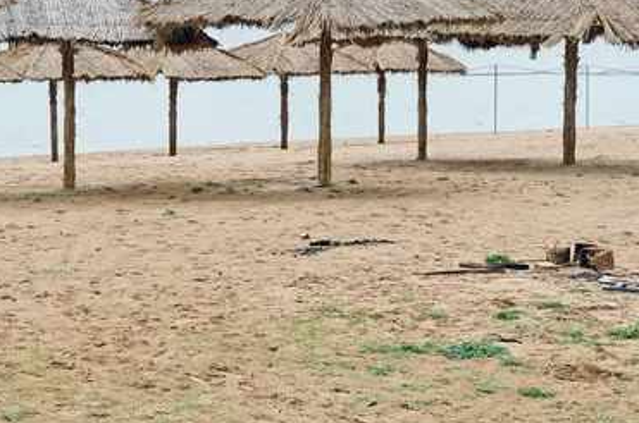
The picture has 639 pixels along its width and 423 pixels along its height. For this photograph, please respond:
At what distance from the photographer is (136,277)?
1015 cm

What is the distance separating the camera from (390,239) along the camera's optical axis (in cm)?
1191

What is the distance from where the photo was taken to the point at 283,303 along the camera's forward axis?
9.08 m

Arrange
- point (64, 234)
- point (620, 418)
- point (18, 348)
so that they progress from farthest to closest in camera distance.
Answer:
point (64, 234) > point (18, 348) > point (620, 418)

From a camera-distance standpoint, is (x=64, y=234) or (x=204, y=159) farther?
(x=204, y=159)

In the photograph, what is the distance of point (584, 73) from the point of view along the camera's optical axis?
31.9 m

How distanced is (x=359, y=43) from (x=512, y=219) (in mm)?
8912

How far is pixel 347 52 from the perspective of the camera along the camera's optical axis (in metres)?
26.8

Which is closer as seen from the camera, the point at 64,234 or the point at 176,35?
the point at 64,234

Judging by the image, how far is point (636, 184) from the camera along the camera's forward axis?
16.4m

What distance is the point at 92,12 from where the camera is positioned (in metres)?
17.0

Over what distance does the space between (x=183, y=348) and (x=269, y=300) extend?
4.76ft

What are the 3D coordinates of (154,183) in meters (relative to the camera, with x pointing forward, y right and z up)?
(17.96, -2.06, 0.35)

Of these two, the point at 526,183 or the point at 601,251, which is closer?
the point at 601,251

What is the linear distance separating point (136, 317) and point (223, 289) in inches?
40.7

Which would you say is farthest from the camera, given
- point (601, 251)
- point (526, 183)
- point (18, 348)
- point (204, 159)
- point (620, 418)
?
point (204, 159)

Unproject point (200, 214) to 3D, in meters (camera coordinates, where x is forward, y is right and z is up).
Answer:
(13.97, -1.15, -0.02)

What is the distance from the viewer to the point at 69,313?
28.9 ft

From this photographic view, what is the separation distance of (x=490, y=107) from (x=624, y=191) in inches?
2123

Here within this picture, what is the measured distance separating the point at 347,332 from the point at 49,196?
8668 mm

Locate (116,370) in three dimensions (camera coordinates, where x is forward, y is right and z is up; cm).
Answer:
(735, -103, -81)

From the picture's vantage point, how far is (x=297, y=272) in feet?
33.7

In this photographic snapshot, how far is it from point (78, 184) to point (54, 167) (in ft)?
13.5
